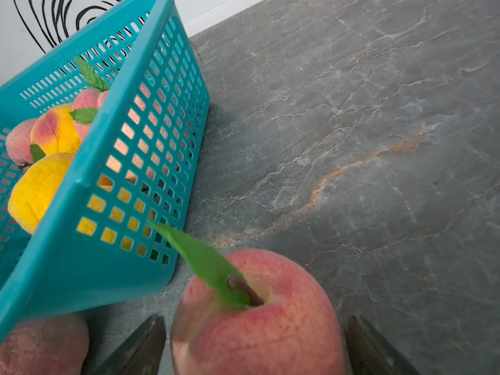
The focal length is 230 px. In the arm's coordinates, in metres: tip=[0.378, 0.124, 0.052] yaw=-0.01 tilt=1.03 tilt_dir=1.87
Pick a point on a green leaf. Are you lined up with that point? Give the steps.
Green leaf: at (211, 268)
Spot straight below the gripper: (257, 300)
Error right in the image: about -0.009 m
Error up in the image: about 0.010 m
Image right, in the arm's axes = (cos(yaw), sin(yaw)) = (cos(-0.01), sin(-0.01)) = (1.000, -0.010)
Image up, in the arm's axes = (-sin(yaw), cos(yaw)) = (0.010, 1.000)
Move = error right * image right + error up * image up = -0.009 * (1.000, -0.010) + 0.010 * (0.010, 1.000) = (-0.009, 0.010) m
Goal = tip + move = (0.378, 0.124) + (-0.009, 0.010) = (0.369, 0.134) m
Distance to move = sqrt((-0.009)^2 + 0.010^2) = 0.013 m
Lined up (within 0.02 m)? 0.013 < 0.02, so yes
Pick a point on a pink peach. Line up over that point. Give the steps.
Pink peach: at (279, 337)
Spot straight below the gripper: (257, 300)
Error right in the image: about 0.015 m
Error up in the image: about -0.011 m
Image right, in the arm's axes = (cos(yaw), sin(yaw)) = (cos(-0.01), sin(-0.01)) = (1.000, -0.010)
Image up, in the arm's axes = (-sin(yaw), cos(yaw)) = (0.010, 1.000)
Move = error right * image right + error up * image up = 0.015 * (1.000, -0.010) + (-0.011) * (0.010, 1.000) = (0.015, -0.011) m
Goal = tip + move = (0.378, 0.124) + (0.015, -0.011) = (0.393, 0.113) m
Distance to move = sqrt(0.015^2 + (-0.011)^2) = 0.019 m
Already lined up (within 0.02 m)? 0.019 < 0.02, so yes
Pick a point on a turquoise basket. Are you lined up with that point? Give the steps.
Turquoise basket: at (42, 273)
Spot straight below the gripper: (257, 300)
Error right in the image: about -0.055 m
Error up in the image: about 0.006 m
Image right, in the arm's axes = (cos(yaw), sin(yaw)) = (cos(-0.01), sin(-0.01)) = (1.000, -0.010)
Image up, in the arm's axes = (-sin(yaw), cos(yaw)) = (0.010, 1.000)
Move = error right * image right + error up * image up = -0.055 * (1.000, -0.010) + 0.006 * (0.010, 1.000) = (-0.055, 0.007) m
Goal = tip + move = (0.378, 0.124) + (-0.055, 0.007) = (0.323, 0.131) m
Distance to move = sqrt((-0.055)^2 + 0.007^2) = 0.055 m
Lined up (within 0.02 m)? 0.055 >= 0.02, so no
